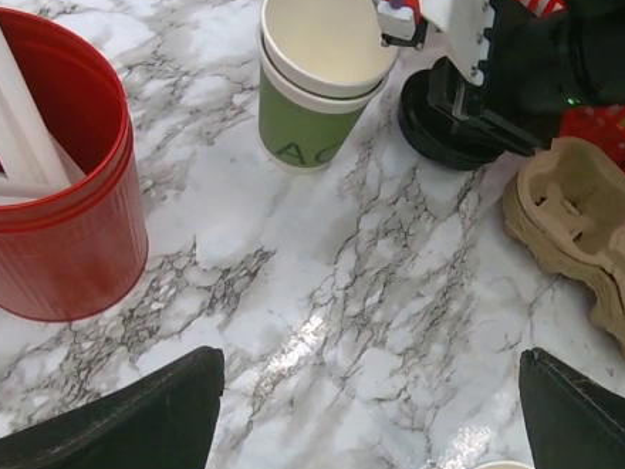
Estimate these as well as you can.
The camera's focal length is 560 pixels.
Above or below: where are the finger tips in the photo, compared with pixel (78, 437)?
above
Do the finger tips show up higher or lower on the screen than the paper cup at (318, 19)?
lower
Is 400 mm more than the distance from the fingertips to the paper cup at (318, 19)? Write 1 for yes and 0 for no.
1
